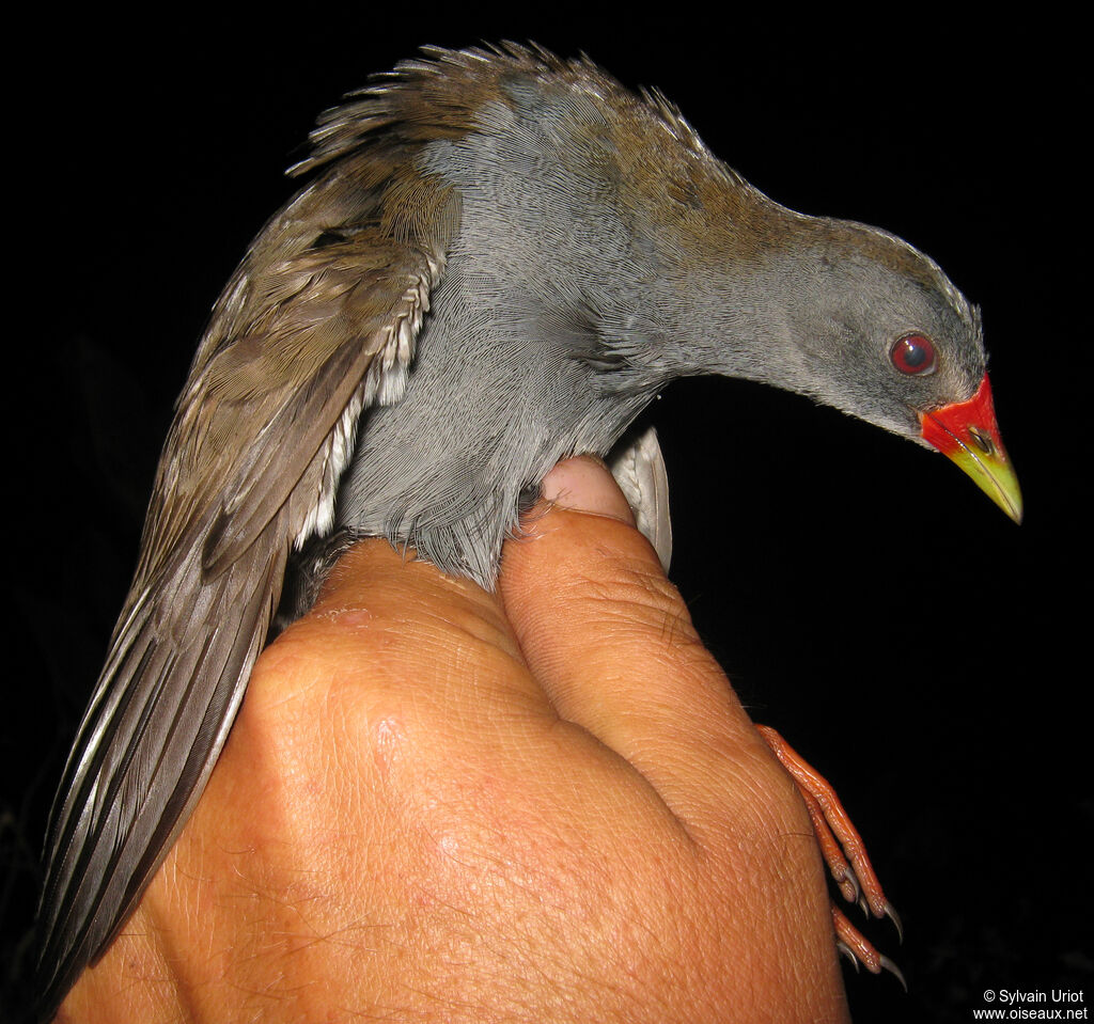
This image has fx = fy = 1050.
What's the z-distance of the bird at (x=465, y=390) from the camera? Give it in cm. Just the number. 13.2
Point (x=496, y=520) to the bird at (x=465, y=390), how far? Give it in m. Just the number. 0.018
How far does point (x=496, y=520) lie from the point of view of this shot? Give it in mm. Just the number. 137
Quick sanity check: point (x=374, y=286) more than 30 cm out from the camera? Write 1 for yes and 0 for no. 0
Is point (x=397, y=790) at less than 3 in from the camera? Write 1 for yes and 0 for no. 0
